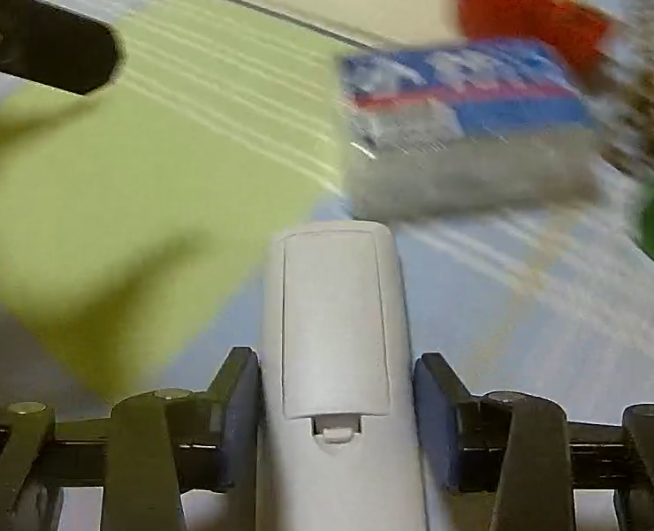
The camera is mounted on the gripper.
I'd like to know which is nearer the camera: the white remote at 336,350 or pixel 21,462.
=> pixel 21,462
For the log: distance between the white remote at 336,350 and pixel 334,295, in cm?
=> about 1.2 cm
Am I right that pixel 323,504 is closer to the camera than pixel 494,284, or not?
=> yes
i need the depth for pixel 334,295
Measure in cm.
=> about 14.0 cm
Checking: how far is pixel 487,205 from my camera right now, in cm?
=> about 20.8 cm
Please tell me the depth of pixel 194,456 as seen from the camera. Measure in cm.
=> about 9.5 cm
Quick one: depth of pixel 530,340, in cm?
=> about 17.8 cm
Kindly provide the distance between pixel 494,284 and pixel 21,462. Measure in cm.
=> about 14.6 cm
